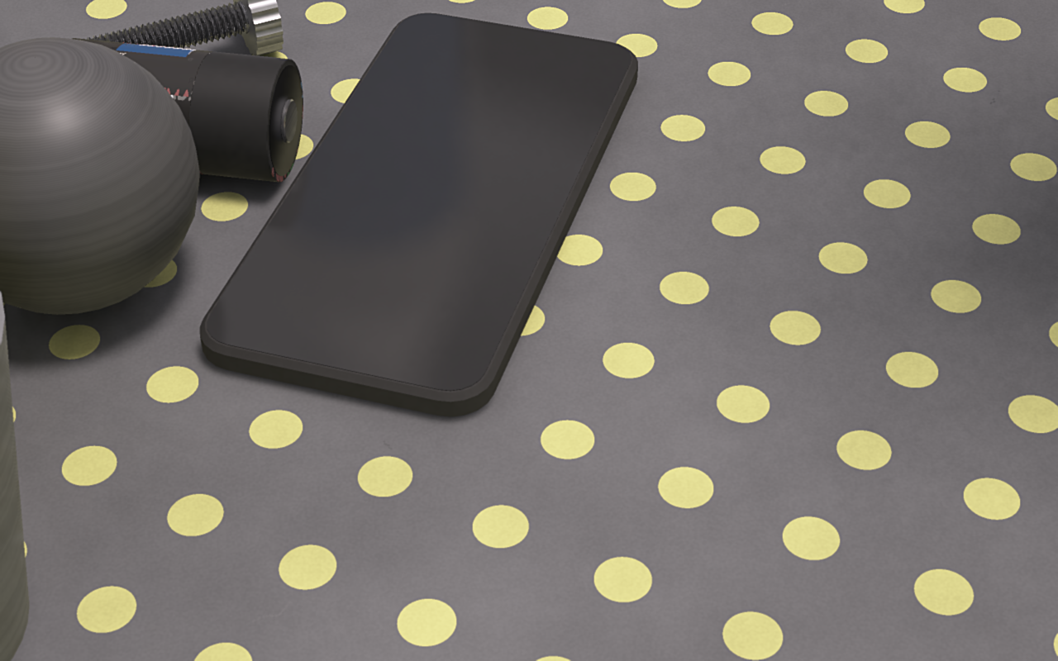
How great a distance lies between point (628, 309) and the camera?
0.446 m

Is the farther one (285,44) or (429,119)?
(285,44)

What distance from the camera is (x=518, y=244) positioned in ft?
1.483

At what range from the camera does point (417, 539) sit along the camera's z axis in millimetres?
391

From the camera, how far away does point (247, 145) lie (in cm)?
46.5

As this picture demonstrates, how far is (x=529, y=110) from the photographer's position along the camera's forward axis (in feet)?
1.623

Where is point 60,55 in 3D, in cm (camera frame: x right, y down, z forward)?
(-10.9, -6.4, 41.4)

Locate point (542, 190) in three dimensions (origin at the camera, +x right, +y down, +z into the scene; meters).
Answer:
(0.004, -0.037, 0.468)

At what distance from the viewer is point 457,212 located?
1.515 ft

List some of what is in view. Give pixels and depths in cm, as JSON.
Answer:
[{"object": "bolt", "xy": [212, 26], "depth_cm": 51.8}, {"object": "ball", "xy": [88, 176], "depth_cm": 40.3}]

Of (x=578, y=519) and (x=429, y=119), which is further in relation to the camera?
(x=429, y=119)

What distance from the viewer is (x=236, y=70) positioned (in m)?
0.467

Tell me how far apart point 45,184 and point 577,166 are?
0.470 feet

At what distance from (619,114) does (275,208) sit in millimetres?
102

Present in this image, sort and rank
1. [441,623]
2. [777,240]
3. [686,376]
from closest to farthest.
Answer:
[441,623]
[686,376]
[777,240]

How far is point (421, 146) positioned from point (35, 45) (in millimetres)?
110

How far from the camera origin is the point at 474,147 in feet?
1.583

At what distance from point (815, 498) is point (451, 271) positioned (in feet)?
0.356
